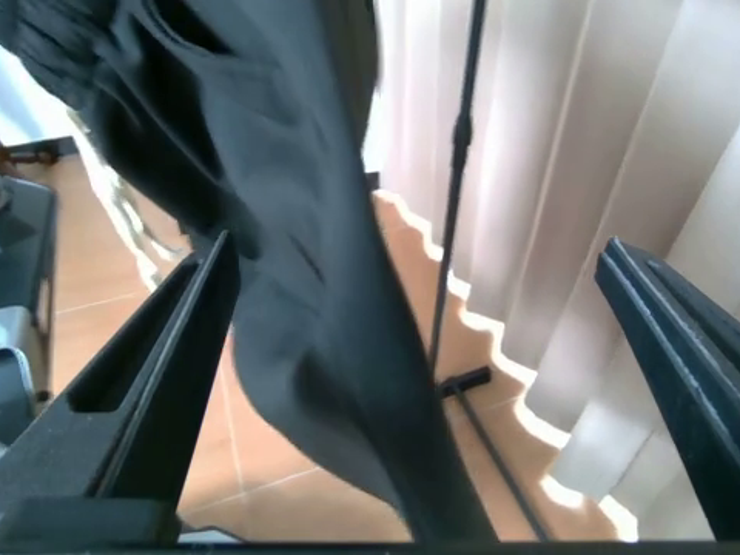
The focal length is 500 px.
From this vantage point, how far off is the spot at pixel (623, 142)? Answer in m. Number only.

0.85

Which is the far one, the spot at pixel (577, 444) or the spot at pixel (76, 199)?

spot at pixel (76, 199)

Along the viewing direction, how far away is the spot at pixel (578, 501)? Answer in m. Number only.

1.25

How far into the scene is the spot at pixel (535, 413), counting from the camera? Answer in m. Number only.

1.41

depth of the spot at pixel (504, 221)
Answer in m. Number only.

1.30

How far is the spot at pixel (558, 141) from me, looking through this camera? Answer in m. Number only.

1.00

